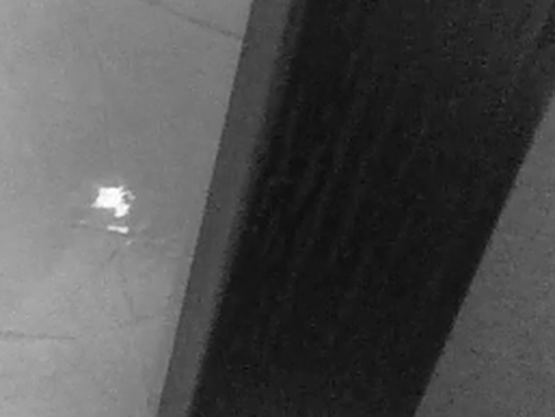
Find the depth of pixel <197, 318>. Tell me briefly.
The distance from the camera to pixel <197, 318> is 7.9 centimetres.
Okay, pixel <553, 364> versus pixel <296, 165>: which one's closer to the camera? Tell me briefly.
Of pixel <553, 364> and pixel <296, 165>, the camera is closer to pixel <296, 165>.
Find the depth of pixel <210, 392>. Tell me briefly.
Seen from the camera, pixel <210, 392> lies at a depth of 7.6 centimetres.
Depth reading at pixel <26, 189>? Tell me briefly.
The range from the camera to pixel <26, 189> is 8.1 centimetres.
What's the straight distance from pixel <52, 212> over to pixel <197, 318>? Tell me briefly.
As the crow flies, pixel <52, 212> to pixel <197, 318> is 1.8 centimetres.
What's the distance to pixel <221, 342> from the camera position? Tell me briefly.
Measured from the camera, pixel <221, 342> is 7.3 centimetres away.
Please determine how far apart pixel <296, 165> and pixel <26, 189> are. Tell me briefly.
From pixel <296, 165> to pixel <26, 189> it is 3.0 centimetres.
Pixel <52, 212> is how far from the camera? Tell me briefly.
Pixel <52, 212> sits 8.3 centimetres from the camera.
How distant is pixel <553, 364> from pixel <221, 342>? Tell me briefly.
The actual distance between pixel <221, 342> and pixel <553, 364> is close to 3.7 centimetres.
